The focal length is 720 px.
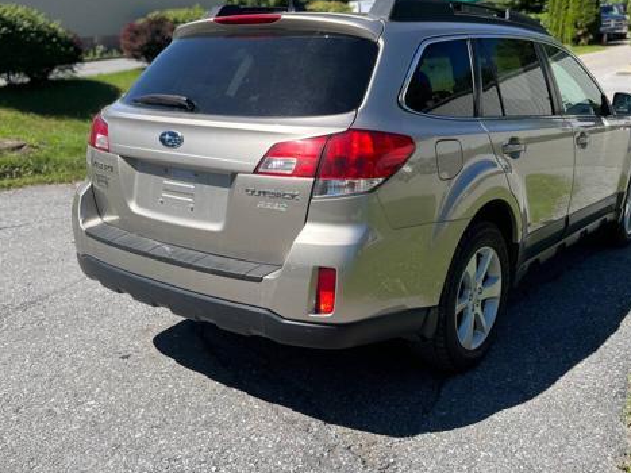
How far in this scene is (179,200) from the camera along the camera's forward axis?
3.38 m

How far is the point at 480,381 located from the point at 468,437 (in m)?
0.55

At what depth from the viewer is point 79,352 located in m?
4.11

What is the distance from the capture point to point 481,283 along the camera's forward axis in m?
3.82

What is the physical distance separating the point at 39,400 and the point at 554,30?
36378mm

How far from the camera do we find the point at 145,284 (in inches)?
137

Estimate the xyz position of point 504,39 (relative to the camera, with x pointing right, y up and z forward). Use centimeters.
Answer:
(112, 117, 422)

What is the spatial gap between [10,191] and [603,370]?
6.87m

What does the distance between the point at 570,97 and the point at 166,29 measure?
58.9 feet

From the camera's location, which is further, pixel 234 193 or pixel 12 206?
pixel 12 206

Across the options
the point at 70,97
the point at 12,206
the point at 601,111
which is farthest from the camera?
the point at 70,97

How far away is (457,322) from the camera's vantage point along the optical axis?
3.68m

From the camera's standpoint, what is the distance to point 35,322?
4.54 m

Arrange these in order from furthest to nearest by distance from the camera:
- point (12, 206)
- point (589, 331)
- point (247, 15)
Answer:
point (12, 206)
point (589, 331)
point (247, 15)

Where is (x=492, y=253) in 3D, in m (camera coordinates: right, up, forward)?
(0.95, -0.09, 3.82)

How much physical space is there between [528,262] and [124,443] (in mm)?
2485

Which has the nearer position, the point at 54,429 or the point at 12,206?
the point at 54,429

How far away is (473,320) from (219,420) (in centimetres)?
141

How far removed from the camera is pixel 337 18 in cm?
332

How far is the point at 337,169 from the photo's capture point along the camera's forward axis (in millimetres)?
2934

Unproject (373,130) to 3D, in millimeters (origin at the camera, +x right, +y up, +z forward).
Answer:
(244, 445, 3009)

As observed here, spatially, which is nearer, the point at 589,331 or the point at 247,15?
the point at 247,15

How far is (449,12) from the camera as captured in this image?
12.9 ft
